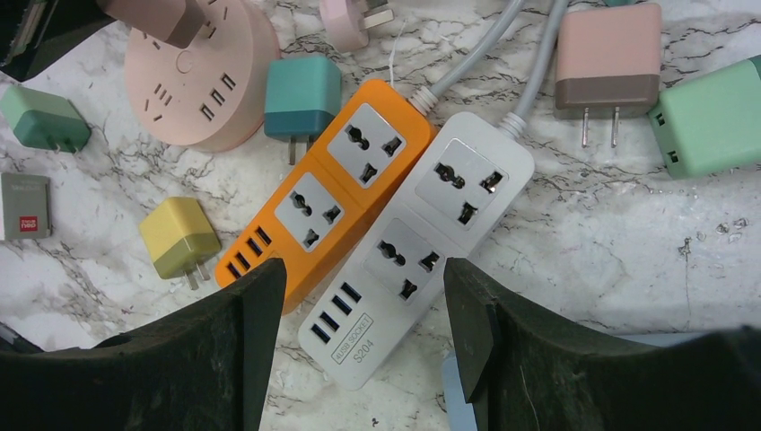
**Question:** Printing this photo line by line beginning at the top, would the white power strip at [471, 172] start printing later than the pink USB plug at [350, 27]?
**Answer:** yes

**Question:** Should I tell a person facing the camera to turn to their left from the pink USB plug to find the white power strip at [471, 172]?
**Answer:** yes

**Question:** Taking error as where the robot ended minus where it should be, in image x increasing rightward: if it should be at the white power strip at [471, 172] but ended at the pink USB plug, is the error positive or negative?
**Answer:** negative

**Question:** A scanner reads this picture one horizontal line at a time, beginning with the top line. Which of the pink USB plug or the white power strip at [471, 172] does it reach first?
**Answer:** the pink USB plug

